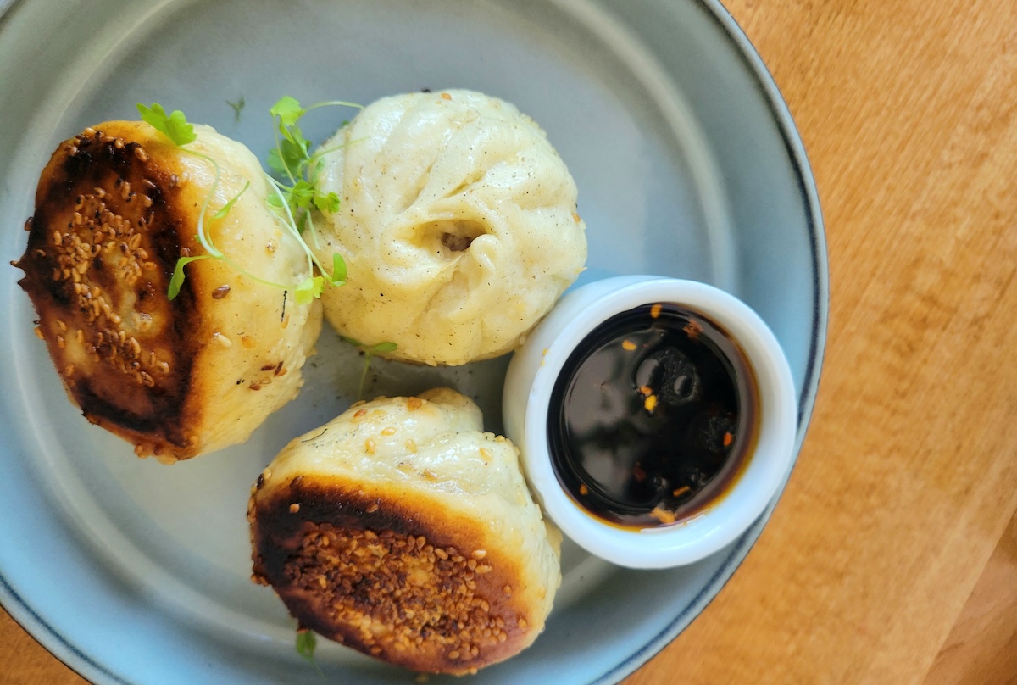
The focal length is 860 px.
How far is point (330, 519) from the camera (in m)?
0.198
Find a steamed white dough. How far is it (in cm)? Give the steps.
Location: (447, 225)
Edge pixels: (436, 92), (457, 364)
Apparent size = √((457 - 436)² + (364 - 92)²) = 273 px
Physical size ≈ 6.3 cm
Distance from the camera = focal length · physical size / apparent size = 860 · 6.3 / 273 = 19.8 cm
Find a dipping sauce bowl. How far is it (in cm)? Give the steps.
Location: (652, 419)
Edge pixels: (569, 292), (731, 541)
Apparent size = √((731 - 569)² + (541 - 292)²) = 297 px
Physical size ≈ 7.6 cm
Distance from the camera = focal length · physical size / apparent size = 860 · 7.6 / 297 = 22.0 cm
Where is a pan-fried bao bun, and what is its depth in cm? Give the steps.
Location: (127, 283)
Edge pixels: (97, 127), (230, 442)
Apparent size = √((230 - 97)² + (442 - 127)²) = 342 px
Physical size ≈ 7.6 cm
Distance from the camera = focal length · physical size / apparent size = 860 · 7.6 / 342 = 19.1 cm
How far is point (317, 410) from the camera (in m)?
0.233
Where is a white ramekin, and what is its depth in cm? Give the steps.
Location: (542, 381)
Edge pixels: (542, 320), (758, 516)
Apparent size = √((758 - 542)² + (516 - 320)²) = 292 px
Physical size ≈ 7.1 cm
Distance from the camera = focal length · physical size / apparent size = 860 · 7.1 / 292 = 20.9 cm
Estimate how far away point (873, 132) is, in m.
0.246
